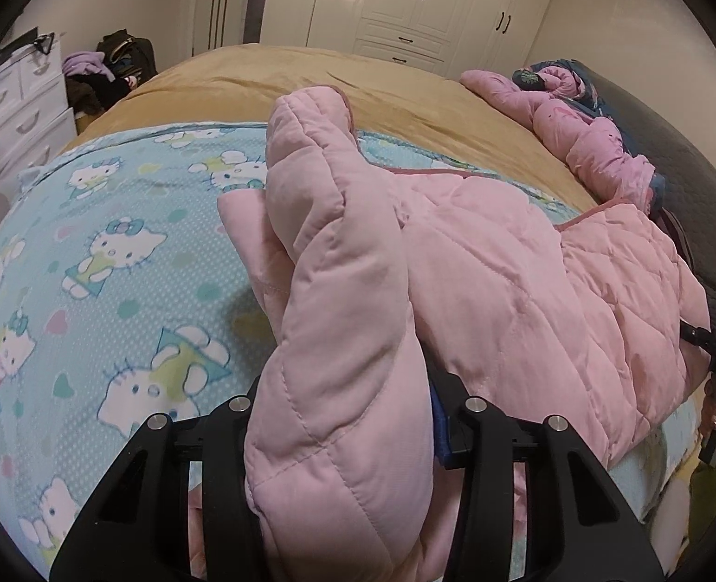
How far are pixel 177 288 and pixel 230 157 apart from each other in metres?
0.221

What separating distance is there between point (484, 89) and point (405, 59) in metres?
1.200

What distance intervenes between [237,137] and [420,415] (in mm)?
447

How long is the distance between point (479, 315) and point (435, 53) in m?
2.715

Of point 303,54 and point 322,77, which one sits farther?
point 303,54

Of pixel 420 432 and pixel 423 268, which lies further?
pixel 423 268

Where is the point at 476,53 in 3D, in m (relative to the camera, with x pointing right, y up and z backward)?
(1.073, 2.119, -1.729)

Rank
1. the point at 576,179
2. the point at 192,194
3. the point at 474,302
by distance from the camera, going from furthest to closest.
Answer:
the point at 576,179
the point at 192,194
the point at 474,302

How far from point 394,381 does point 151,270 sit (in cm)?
24.5

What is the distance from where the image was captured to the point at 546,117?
0.866 meters

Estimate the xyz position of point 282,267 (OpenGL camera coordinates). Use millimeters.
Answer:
(-34, 10, -125)

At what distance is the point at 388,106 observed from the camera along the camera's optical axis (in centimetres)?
59.6

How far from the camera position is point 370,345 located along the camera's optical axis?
0.085m

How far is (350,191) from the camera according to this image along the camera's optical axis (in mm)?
99

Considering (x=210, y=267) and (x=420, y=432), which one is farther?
(x=210, y=267)

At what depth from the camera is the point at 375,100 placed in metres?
0.608

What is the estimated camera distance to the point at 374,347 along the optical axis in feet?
0.280

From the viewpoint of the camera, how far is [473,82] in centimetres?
116.5

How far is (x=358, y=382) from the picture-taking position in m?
0.079

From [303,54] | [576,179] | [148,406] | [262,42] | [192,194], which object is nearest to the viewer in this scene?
[148,406]

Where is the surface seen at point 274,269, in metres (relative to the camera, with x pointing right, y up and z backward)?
(-0.038, 0.009, -0.126)

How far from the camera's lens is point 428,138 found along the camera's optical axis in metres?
0.514

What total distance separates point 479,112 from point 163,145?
1.076m
